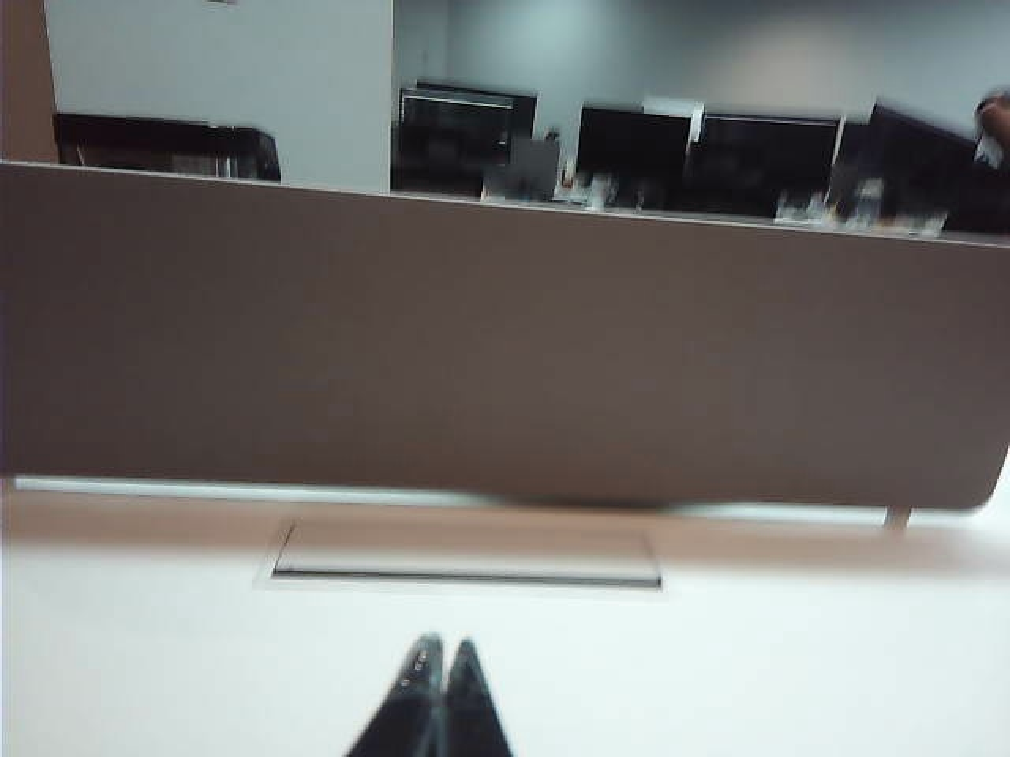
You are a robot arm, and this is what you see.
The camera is 42.0 cm above the table.
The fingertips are 35.1 cm off the table.
